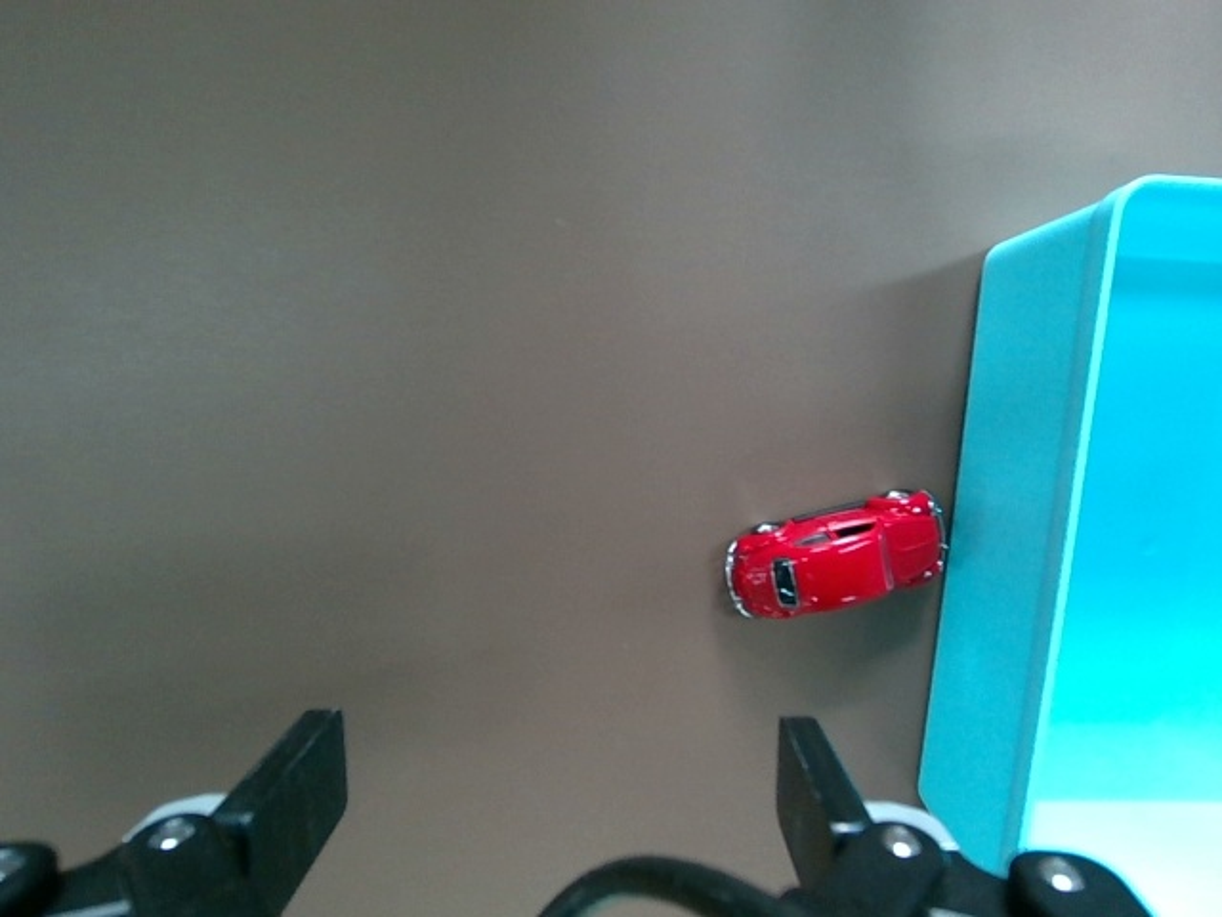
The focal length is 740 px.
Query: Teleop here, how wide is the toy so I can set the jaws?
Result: A grasp on the toy requires a jaw opening of about 40 millimetres.
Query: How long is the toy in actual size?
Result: The longest measurement of the toy is around 93 millimetres.
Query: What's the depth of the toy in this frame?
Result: From where the picture was taken, the toy is about 301 millimetres away.
